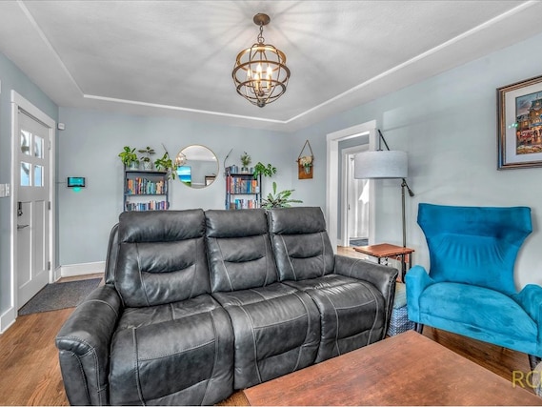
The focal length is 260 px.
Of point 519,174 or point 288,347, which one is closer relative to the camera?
point 288,347

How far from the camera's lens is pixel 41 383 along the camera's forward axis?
1589 millimetres

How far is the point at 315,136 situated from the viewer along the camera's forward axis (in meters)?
4.77

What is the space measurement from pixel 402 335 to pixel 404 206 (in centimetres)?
187

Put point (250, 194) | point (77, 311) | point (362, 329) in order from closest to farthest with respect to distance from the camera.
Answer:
point (77, 311) → point (362, 329) → point (250, 194)

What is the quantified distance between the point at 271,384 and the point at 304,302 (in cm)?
74

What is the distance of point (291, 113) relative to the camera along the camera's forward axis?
4435 millimetres

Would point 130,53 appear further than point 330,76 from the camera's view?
No

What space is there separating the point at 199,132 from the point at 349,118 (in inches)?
98.7

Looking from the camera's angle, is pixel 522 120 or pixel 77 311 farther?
pixel 522 120

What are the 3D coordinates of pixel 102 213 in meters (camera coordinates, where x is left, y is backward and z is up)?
(2.62, -3.93, -0.16)

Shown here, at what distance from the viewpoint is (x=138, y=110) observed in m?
3.91

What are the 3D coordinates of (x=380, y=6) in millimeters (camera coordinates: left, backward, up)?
(-783, -1918, 1418)

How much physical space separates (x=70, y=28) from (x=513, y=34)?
11.7 feet

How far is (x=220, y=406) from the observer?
143 centimetres

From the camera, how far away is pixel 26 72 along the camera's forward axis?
2594 mm

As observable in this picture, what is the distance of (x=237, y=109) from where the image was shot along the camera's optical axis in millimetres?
4100

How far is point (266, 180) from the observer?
525 centimetres

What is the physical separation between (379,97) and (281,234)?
239 centimetres

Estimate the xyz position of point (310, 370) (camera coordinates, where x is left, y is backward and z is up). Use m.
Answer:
(-0.16, -1.13, -0.71)

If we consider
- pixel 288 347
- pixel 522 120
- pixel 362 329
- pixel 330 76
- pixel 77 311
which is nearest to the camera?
pixel 77 311

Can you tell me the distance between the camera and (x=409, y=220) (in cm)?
314

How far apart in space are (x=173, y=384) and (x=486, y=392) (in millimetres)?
1337
